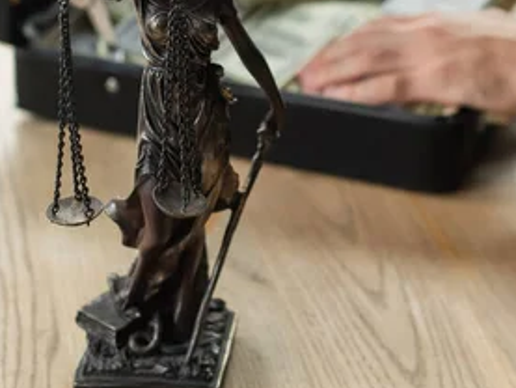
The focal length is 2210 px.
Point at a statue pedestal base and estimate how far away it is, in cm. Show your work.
Position in the image: (149, 372)
Endpoints: (82, 360), (226, 368)
Size in pixels = √((226 − 82)² + (368 − 360)²) = 144 px
Actual size ≈ 6.0 cm
Distance from the camera = focal length × actual size / size in pixels = 2210 × 6.0 / 144 = 92.1 cm
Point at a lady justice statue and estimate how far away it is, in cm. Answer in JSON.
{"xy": [170, 166], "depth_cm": 88.3}
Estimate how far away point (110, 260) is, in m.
1.02
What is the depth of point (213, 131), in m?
0.89
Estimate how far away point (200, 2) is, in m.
0.86
